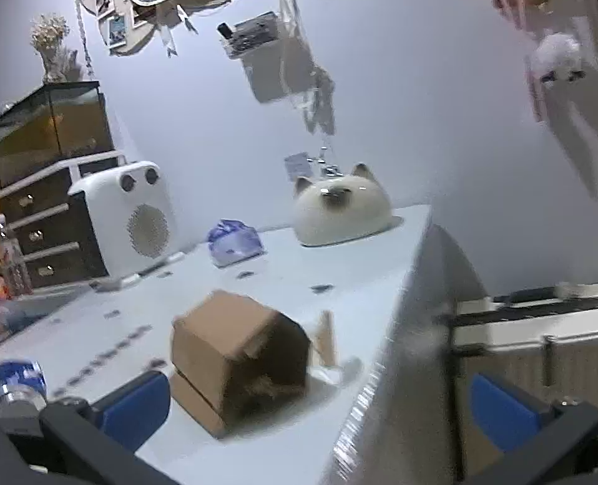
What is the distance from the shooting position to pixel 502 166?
84.4 cm

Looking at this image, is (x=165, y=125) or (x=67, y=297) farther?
(x=165, y=125)

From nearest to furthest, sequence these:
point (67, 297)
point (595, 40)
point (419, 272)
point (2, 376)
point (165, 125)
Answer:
1. point (2, 376)
2. point (419, 272)
3. point (595, 40)
4. point (67, 297)
5. point (165, 125)

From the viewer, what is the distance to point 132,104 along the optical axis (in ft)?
3.644

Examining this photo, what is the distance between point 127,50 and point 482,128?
2.873 ft

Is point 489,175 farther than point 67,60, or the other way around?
point 67,60

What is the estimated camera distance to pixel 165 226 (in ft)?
3.225

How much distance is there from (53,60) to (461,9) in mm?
1003

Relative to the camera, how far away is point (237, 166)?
1054 millimetres

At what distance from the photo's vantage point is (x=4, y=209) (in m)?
1.055

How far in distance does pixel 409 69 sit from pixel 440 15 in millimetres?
130

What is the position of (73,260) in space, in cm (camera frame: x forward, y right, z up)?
(100.9, -53.3, -3.8)

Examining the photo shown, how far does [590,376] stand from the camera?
0.660 meters

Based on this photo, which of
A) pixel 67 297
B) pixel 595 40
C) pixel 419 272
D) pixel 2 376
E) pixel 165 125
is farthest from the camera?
pixel 165 125

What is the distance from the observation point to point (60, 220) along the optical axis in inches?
39.29

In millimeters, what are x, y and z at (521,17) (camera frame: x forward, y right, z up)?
(734, 414, 433)

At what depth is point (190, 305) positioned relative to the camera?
66.2 centimetres

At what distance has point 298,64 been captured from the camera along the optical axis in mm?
935

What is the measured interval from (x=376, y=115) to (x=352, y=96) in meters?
0.063

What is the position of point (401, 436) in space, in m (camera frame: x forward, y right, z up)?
(0.384, 0.090, -0.173)

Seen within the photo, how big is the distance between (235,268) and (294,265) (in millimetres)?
127

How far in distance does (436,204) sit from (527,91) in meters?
0.298
